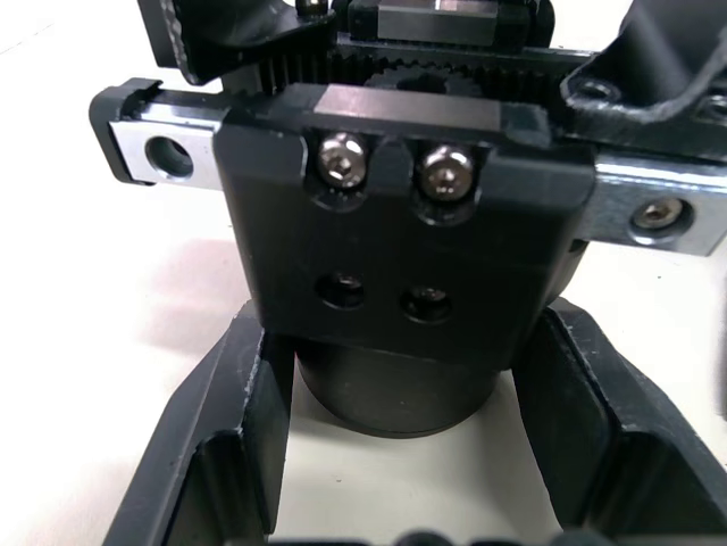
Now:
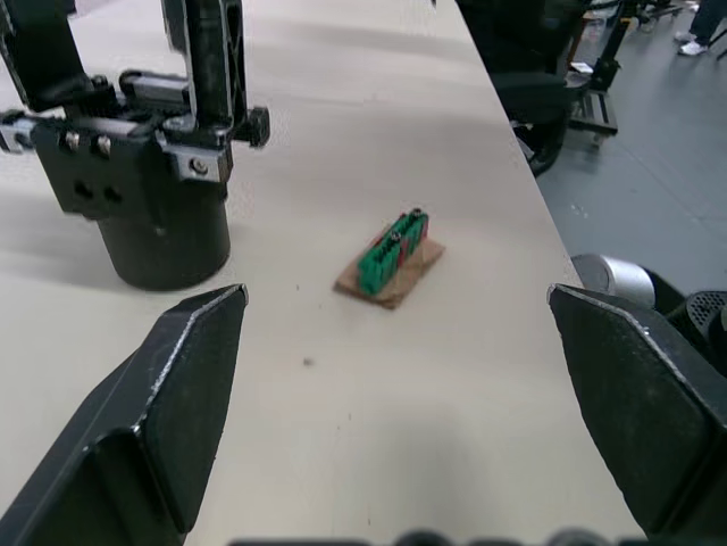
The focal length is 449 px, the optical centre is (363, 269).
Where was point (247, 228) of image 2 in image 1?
hidden
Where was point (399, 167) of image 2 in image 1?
hidden
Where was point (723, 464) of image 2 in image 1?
on the gripper
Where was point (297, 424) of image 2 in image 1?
out of view
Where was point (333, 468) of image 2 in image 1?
out of view
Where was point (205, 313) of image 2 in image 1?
on the gripper
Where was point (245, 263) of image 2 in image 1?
hidden
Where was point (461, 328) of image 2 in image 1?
out of view
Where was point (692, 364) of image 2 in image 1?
on the gripper
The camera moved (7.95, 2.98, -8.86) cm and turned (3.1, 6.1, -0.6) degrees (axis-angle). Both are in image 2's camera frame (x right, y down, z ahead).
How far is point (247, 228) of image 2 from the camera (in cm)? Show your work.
In image 1: hidden, so can't triangulate
Depth by eye ~ 21.1 cm
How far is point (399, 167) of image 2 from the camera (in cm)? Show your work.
In image 1: hidden, so can't triangulate
Depth by eye ~ 26.5 cm
